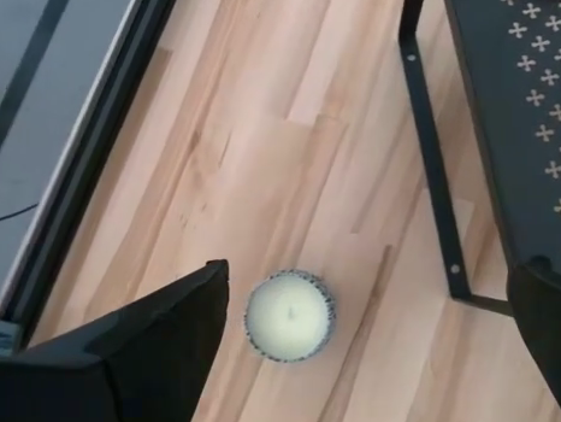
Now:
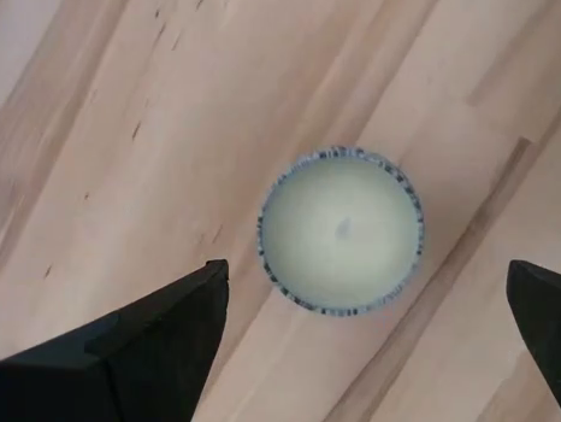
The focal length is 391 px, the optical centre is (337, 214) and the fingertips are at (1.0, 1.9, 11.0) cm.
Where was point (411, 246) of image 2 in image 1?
[324, 316]
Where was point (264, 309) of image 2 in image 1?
[260, 372]
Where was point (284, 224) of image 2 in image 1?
[260, 317]
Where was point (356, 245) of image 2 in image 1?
[298, 320]
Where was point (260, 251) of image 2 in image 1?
[247, 333]
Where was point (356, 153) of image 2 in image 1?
[291, 273]
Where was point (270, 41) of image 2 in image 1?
[242, 219]
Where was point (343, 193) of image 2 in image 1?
[287, 294]
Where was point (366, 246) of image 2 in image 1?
[303, 320]
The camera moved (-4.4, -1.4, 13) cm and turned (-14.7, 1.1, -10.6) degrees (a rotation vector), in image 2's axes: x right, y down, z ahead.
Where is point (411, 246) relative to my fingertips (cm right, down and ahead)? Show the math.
Match in image 1: (324, 316)
Lens distortion: small
Without the rotation = (324, 316) rotated by (14.7, -1.1, 10.6) degrees = (308, 209)
Disparity in x = 308 - 411 = -103 px
Pixels from centre = 308 - 337 = -29 px
Depth = (focal length * move right - pixels from centre * move ahead) / disparity = (391 * (-4.4) - (-29) * 13) / (-103) = (-1720.4 - (-377)) / (-103) = -1343.4 / (-103) = 13.0 cm
Right of the camera = (x - centre x) * depth / focal length = (411 - 337) * 13.0 / 391 = 2.5 cm
Down from the camera = (y - centre y) * depth / focal length = (246 - 214) * 13.0 / 391 = 1.1 cm
Offset = (right, down, depth) - fingertips = (2.5, 1.1, 13.0) - (1.0, 1.9, 11.0) = (1.5, -0.8, 2.0) cm
Between the fingers? no
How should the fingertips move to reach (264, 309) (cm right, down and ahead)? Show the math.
Match in image 1: (260, 372)
Lens distortion: small
Without the rotation = (260, 372) rotated by (14.7, -1.1, 10.6) degrees = (240, 249)
Disparity in y = 249 - 309 = -60 px
Pixels from centre = 249 - 214 = 35 px
Depth = (focal length * move down - pixels from centre * move ahead) / disparity = (391 * (-1.4) - 35 * 13) / (-60) = (-547.4 - 455) / (-60) = -1002.4 / (-60) = 16.7 cm
Right of the camera = (x - centre x) * depth / focal length = (264 - 337) * 16.7 / 391 = -3.1 cm
Down from the camera = (y - centre y) * depth / focal length = (309 - 214) * 16.7 / 391 = 4.1 cm
Offset = (right, down, depth) - fingertips = (-3.1, 4.1, 16.7) - (1.0, 1.9, 11.0) = (-4.1, 2.2, 5.7) cm
Between the fingers? no
